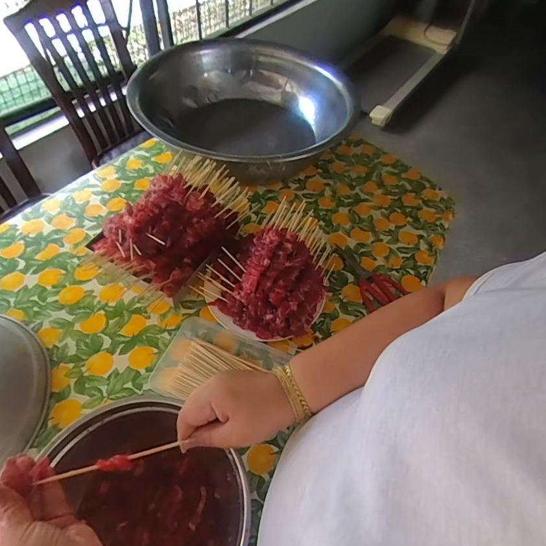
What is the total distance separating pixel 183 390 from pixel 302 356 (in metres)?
0.336

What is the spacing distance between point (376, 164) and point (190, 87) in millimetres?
636

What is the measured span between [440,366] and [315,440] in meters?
0.170

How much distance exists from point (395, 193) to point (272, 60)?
0.644m

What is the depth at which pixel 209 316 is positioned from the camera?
76.3 cm

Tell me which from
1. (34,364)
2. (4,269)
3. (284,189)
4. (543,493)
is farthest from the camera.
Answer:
(284,189)

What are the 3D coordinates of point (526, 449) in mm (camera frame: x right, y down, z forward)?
(120, 84, 178)

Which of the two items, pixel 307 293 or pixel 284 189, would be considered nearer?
pixel 307 293

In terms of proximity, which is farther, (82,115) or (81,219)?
(82,115)

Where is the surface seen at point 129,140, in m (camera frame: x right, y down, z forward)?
(-0.627, -0.579, 1.636)

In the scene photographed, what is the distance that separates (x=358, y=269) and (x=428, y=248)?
0.707 feet

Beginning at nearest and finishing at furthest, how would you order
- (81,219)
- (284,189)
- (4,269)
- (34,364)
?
(34,364) → (4,269) → (81,219) → (284,189)

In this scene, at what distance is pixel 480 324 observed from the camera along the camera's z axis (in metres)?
0.245

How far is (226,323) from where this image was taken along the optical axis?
2.439 ft

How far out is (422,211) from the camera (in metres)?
1.030

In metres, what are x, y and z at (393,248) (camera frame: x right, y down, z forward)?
(0.303, -0.063, 0.939)

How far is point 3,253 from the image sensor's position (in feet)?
2.736

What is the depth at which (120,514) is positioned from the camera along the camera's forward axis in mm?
528

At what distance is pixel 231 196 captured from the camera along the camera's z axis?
3.140 ft

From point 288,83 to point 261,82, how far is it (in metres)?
0.095

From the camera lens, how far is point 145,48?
1.745m

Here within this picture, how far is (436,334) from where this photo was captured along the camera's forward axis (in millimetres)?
260

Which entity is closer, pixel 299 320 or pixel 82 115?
pixel 299 320
